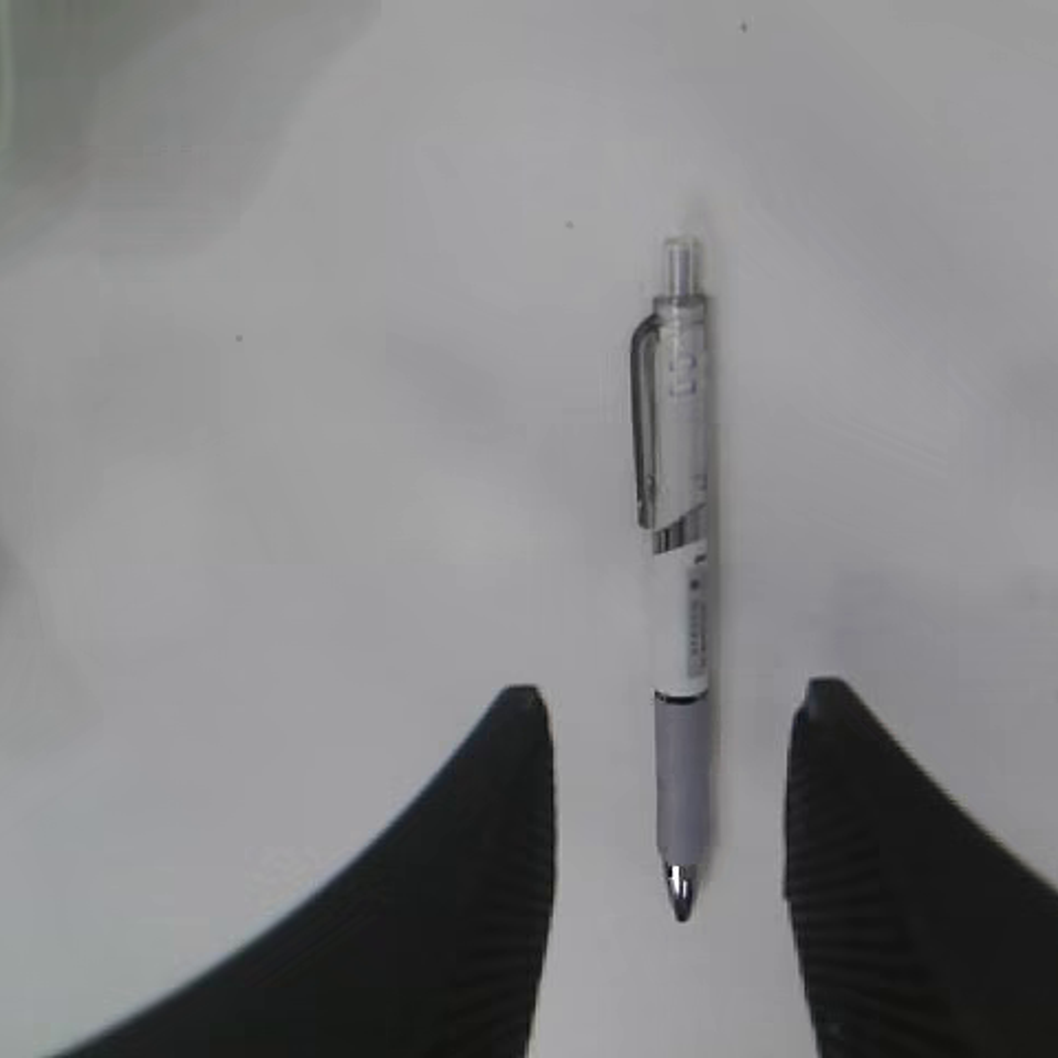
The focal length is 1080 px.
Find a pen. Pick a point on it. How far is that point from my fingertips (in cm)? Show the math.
Where the fingertips would meet: pixel (661, 713), depth ≈ 12.1 cm
Pen: pixel (671, 340), depth ≈ 21.1 cm
Ahead = object depth - fingertip depth = 21.1 - 12.1 = 9.0 cm
Right of the fingertips ≈ 0.1 cm
Down from the fingertips ≈ -5.4 cm
Distance = sqrt(ahead^2 + right^2 + down^2) = sqrt(9.0^2 + 0.1^2 + (-5.4)^2) = 10.5 cm
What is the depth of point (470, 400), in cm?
23.1
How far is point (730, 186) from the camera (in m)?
0.21
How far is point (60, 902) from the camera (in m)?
0.29
